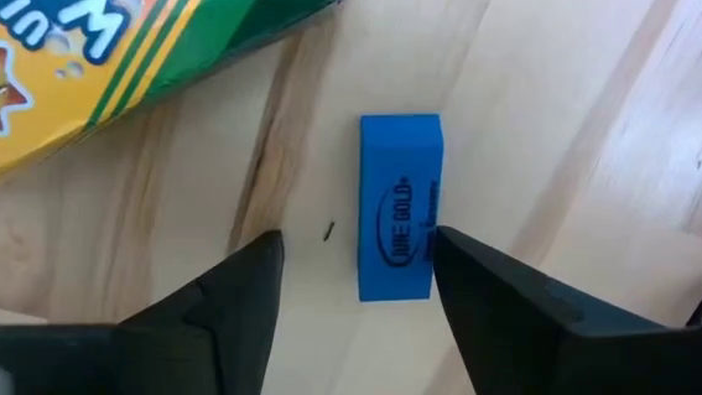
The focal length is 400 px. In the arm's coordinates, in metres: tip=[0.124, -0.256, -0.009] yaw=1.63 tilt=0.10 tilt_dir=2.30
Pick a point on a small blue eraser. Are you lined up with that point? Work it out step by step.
Small blue eraser: pixel (400, 207)
Where the gripper would land: (355, 246)
Error right in the picture ≈ 0.012 m
Error up in the picture ≈ 0.012 m
Picture right, in the arm's axes = (cos(yaw), sin(yaw)) = (cos(1.63), sin(1.63)) = (-0.059, 0.998)
Picture up, in the arm's axes = (-sin(yaw), cos(yaw)) = (-0.998, -0.059)
Move = error right × picture right + error up × picture up = 0.012 × (-0.059, 0.998) + 0.012 × (-0.998, -0.059) = (-0.013, 0.011) m
Goal = tip + move = (0.124, -0.256) + (-0.013, 0.011) = (0.111, -0.245) m
Length of the move = √((-0.013)² + 0.011²) = 0.017 m
Lined up (within 0.02 m)? 0.017 < 0.02, so yes
